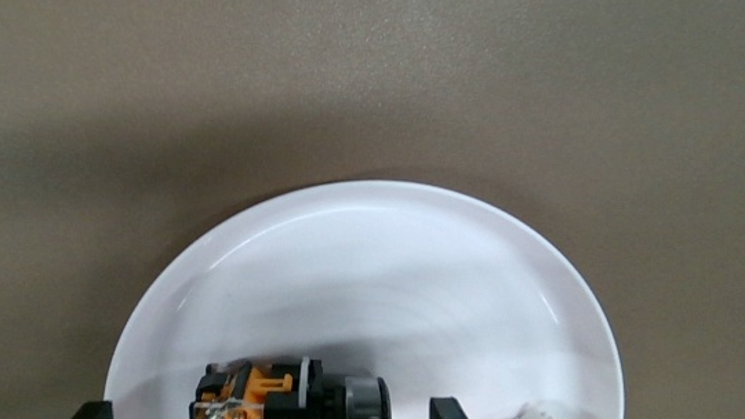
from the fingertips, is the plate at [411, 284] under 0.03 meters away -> no
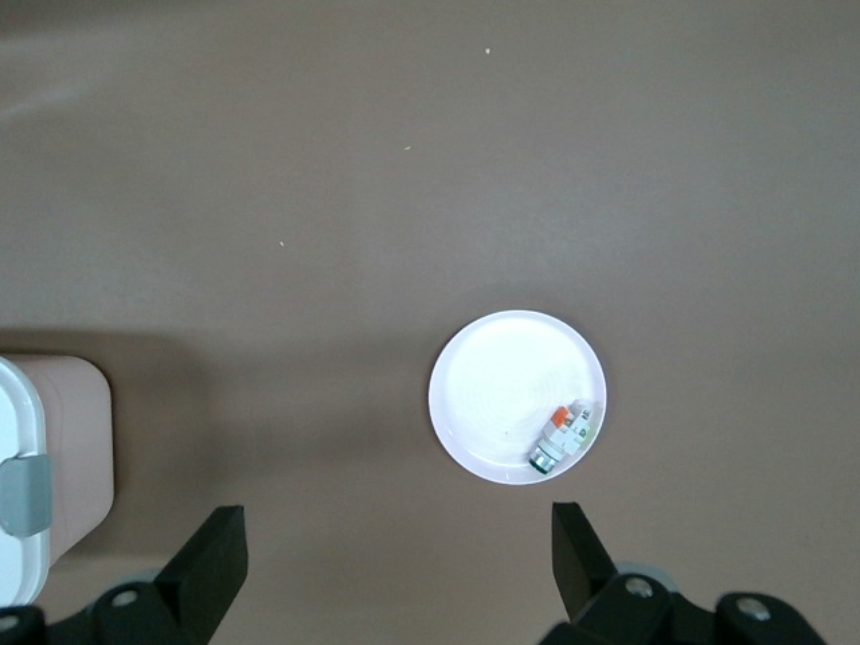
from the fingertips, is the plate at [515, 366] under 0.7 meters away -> yes
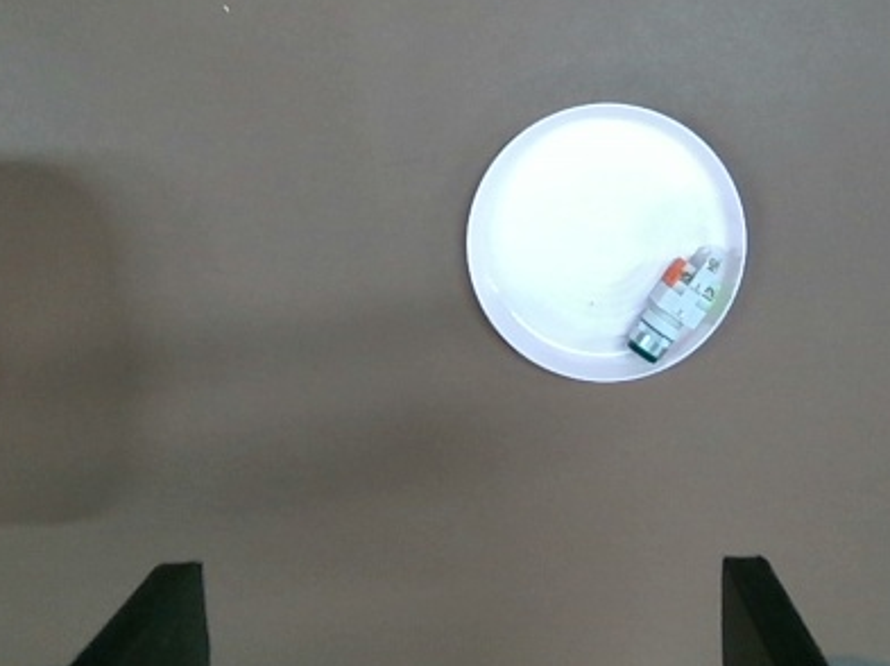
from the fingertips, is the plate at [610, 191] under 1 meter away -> yes
